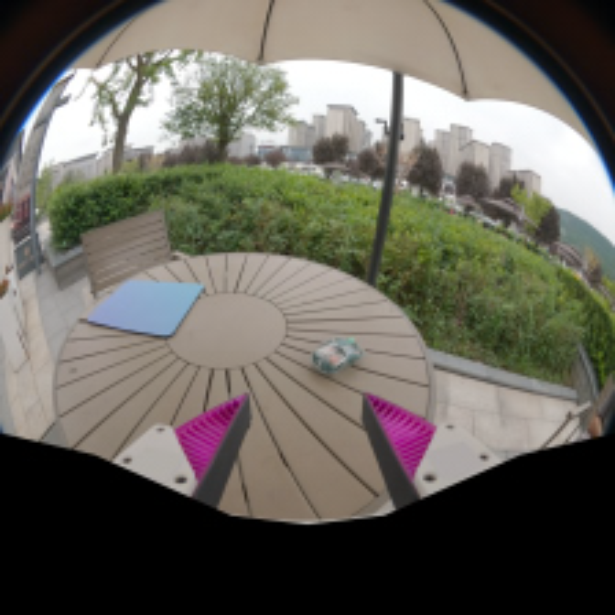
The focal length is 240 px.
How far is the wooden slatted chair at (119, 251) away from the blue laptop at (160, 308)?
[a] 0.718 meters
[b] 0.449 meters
[a] 0.718 meters
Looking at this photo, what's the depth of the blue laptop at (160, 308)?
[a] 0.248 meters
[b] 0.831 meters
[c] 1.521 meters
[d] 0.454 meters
[d] 0.454 meters
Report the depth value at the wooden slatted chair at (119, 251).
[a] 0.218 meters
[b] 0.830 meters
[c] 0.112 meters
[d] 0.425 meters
[b] 0.830 meters
